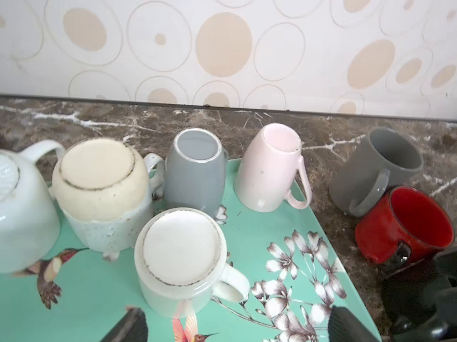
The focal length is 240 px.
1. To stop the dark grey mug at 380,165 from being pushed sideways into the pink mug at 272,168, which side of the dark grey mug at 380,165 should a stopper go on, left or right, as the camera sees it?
left
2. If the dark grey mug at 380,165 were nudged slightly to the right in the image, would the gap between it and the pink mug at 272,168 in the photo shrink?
no
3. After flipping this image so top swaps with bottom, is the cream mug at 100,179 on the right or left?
left
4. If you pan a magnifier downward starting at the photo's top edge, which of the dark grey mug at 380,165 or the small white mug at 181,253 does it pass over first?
the dark grey mug
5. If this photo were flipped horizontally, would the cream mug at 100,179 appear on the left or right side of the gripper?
right
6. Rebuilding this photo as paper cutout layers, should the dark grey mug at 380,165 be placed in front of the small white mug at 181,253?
no
